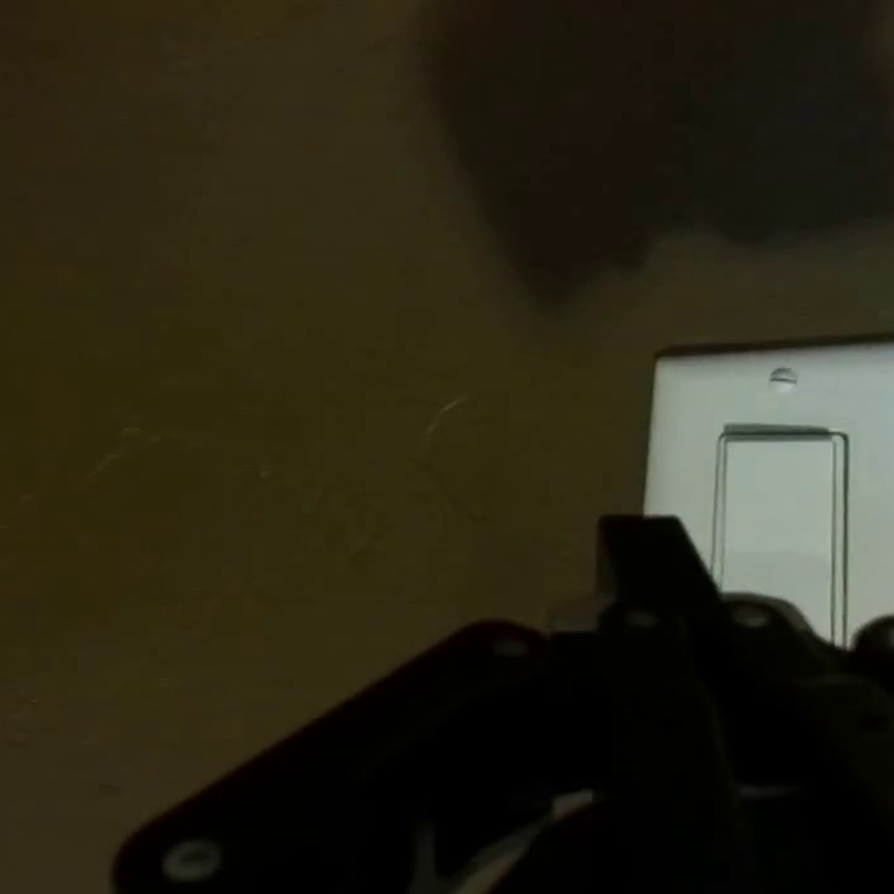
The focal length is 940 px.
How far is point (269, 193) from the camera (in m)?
0.37
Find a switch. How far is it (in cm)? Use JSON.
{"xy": [779, 498], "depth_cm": 24.2}
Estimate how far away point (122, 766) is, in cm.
30.8
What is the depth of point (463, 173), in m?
0.33
